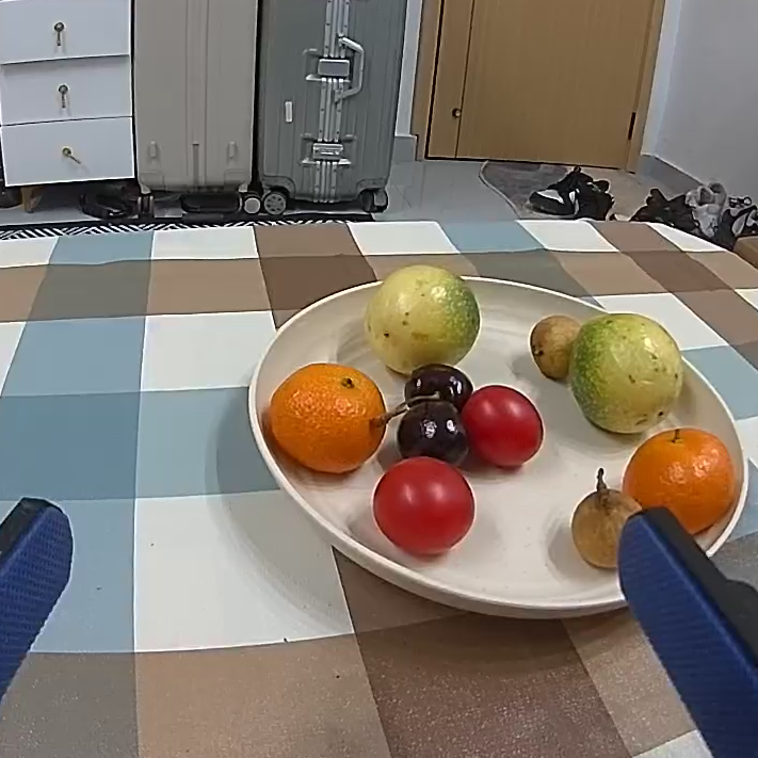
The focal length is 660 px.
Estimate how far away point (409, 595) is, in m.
0.193
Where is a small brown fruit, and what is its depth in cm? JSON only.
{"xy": [600, 515], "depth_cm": 19.3}
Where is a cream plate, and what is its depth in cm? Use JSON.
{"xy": [517, 563], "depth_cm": 20.2}
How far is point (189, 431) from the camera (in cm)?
25.4
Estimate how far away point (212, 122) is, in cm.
150.0
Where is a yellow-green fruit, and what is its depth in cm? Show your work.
Location: (422, 313)
Endpoints: (364, 329), (477, 305)
Apparent size = √((477 - 364)² + (329 - 305)²) = 116 px
True size ≈ 4.8 cm
Depth = focal length · true size / apparent size = 660 · 4.8 / 116 = 27.3 cm
